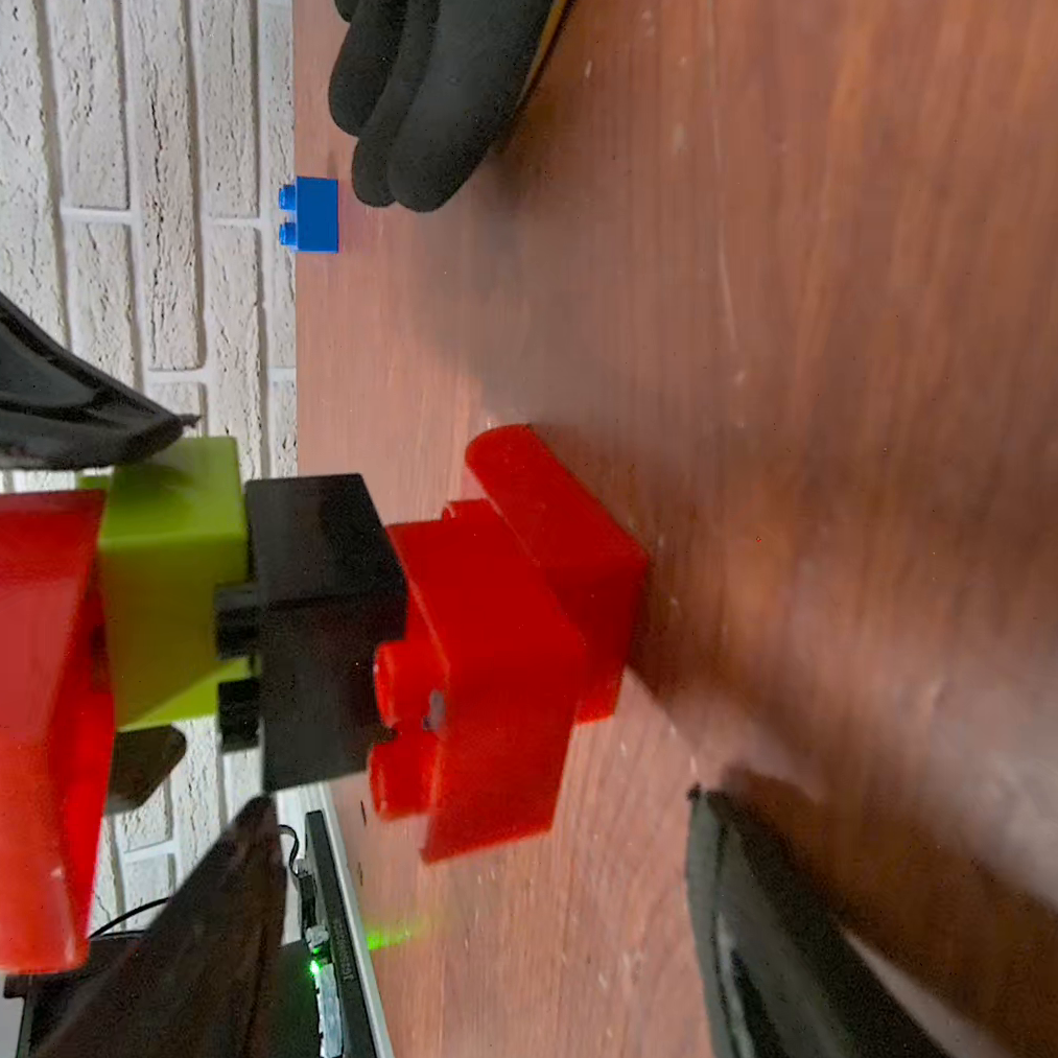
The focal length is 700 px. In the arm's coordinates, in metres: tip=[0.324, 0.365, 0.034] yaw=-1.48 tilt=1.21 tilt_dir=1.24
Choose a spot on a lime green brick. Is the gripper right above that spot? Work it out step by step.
Lime green brick: at (175, 523)
Where the gripper would land: (519, 831)
Offset right in the picture ≈ -0.030 m
Offset up in the picture ≈ 0.037 m
Picture right, in the arm's axes = (cos(yaw), sin(yaw)) = (cos(-1.48), sin(-1.48)) = (0.091, -0.996)
Picture up, in the arm's axes = (-sin(yaw), cos(yaw)) = (0.996, 0.091)
Move = offset right × picture right + offset up × picture up = -0.030 × (0.091, -0.996) + 0.037 × (0.996, 0.091) = (0.034, 0.033) m
Goal = tip + move = (0.324, 0.365) + (0.034, 0.033) = (0.358, 0.398) m
Length of the move = √(0.034² + 0.033²) = 0.047 m
Lined up (within 0.02 m)? 0.047 ≥ 0.02, so no
